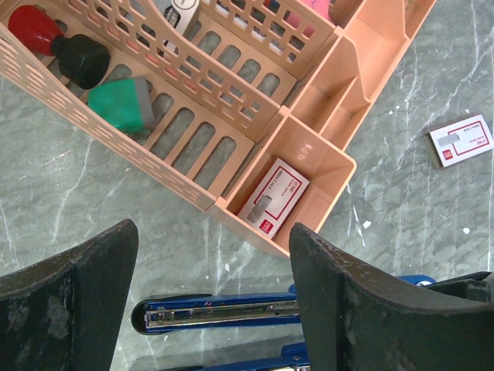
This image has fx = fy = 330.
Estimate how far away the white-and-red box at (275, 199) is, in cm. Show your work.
True size ≈ 3.7 cm
Endpoints: (257, 186), (290, 210)
Size in the image = √((290 − 257)² + (210 − 186)²) = 41 px
Distance from the camera = focal length × true size / size in the image = 330 × 3.7 / 41 = 29.8 cm
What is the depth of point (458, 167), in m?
0.352
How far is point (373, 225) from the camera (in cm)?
32.9
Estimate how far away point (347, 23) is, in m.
0.253
